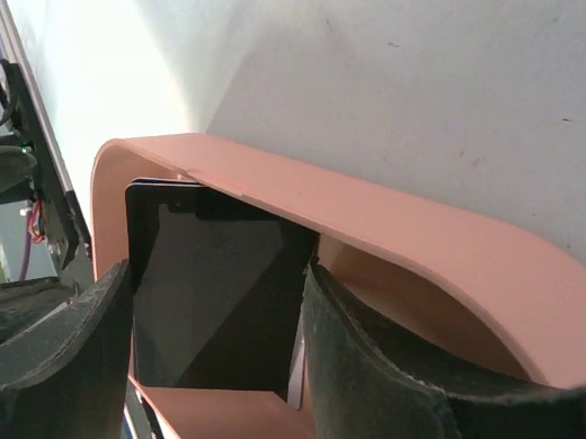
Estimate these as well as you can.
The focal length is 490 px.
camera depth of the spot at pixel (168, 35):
21.1cm.
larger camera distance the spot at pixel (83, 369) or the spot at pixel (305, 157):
The spot at pixel (305, 157).
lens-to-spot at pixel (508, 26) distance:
10.6cm.
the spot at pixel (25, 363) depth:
7.0cm.
